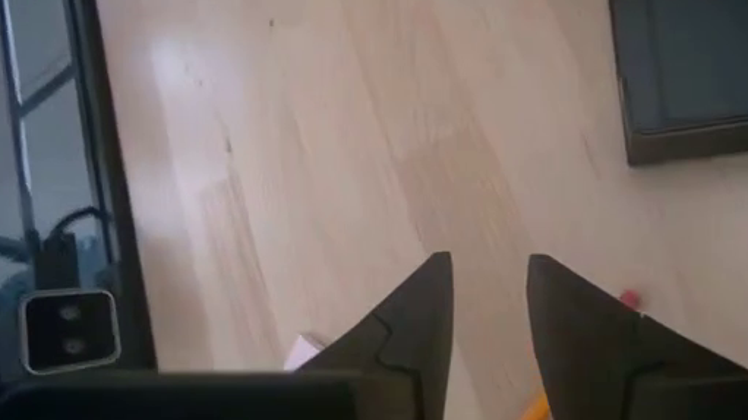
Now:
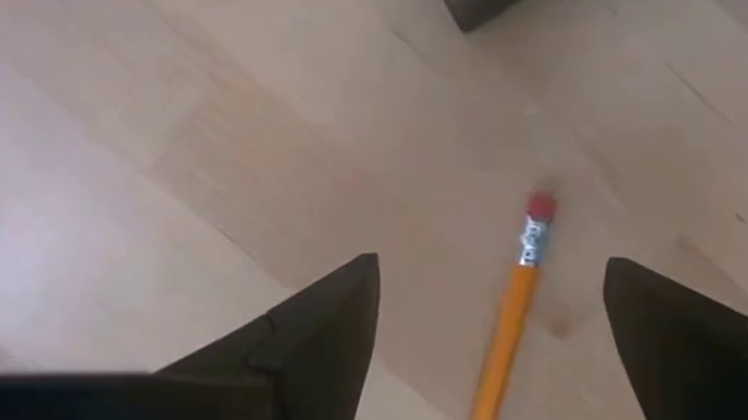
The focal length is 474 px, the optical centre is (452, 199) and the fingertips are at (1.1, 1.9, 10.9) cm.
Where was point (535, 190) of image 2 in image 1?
[631, 289]
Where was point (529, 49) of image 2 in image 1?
[667, 195]
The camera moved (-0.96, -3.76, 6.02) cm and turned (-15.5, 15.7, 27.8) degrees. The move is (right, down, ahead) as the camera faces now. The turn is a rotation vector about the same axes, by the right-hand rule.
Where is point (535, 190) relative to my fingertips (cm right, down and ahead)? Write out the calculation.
In image 1: (631, 289)
Lens distortion: small
Without the rotation = (631, 289) rotated by (15.5, -15.7, -27.8) degrees = (488, 104)
Parallax in y = 104 − 190 = -86 px
Pixels from centre = 104 − 199 = -95 px
Depth = (focal length × move down − pixels from centre × move ahead) ÷ parallax = (474 × (-3.76) − (-95) × 6.02) ÷ (-86) = (-1782.24 − (-571.9)) ÷ (-86) = -1210.34 ÷ (-86) = 14.1 cm
Right of the camera = (x − centre x) × depth ÷ focal length = (535 − 452) × 14.1 ÷ 474 = 2.5 cm
Down from the camera = (y − centre y) × depth ÷ focal length = (190 − 199) × 14.1 ÷ 474 = -0.3 cm
From the fingertips = (right, down, depth) − fingertips = (2.5, -0.3, 14.1) − (1.1, 1.9, 10.9) = (1.4, -2.2, 3.2) cm
Would the fingertips close on that exact spot? no
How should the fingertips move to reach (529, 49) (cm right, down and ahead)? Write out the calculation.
In image 1: (667, 195)
Lens distortion: small
Without the rotation = (667, 195) rotated by (15.5, -15.7, -27.8) degrees = (481, 3)
Parallax in x = 481 − 529 = -48 px
Pixels from centre = 481 − 452 = 29 px
Depth = (focal length × move right − pixels from centre × move ahead) ÷ parallax = (474 × (-0.96) − 29 × 6.02) ÷ (-48) = (-455.04 − 174.58) ÷ (-48) = -629.62 ÷ (-48) = 13.1 cm
Right of the camera = (x − centre x) × depth ÷ focal length = (529 − 452) × 13.1 ÷ 474 = 2.1 cm
Down from the camera = (y − centre y) × depth ÷ focal length = (49 − 199) × 13.1 ÷ 474 = -4.1 cm
From the fingertips = (right, down, depth) − fingertips = (2.1, -4.1, 13.1) − (1.1, 1.9, 10.9) = (1.0, -6.0, 2.2) cm
Would the fingertips close on that exact spot? no
